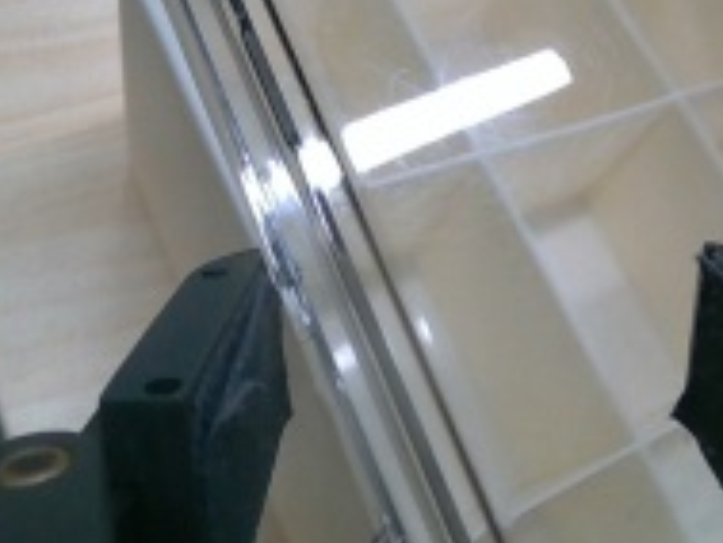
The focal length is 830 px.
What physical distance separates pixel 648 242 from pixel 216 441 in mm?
163

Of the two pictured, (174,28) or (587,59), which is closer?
(174,28)

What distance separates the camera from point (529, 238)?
0.16m

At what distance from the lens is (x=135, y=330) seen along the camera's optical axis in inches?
7.26

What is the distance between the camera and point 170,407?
0.07m

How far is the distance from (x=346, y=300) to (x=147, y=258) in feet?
0.34

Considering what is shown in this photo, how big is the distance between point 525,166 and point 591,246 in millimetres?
49

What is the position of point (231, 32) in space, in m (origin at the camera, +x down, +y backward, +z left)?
(-0.034, -0.118, 0.018)

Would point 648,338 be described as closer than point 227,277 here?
No

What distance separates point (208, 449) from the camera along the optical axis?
7.4cm

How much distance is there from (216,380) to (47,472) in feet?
0.05

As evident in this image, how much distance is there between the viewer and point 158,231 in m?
0.19

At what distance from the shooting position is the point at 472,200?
171 millimetres

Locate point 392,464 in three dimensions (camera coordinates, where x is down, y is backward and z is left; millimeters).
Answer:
(23, -99, -4)

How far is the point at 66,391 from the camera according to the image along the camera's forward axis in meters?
0.18

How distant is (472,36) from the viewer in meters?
0.24

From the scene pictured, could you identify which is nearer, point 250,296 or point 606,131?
point 250,296

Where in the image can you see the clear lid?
(594,181)
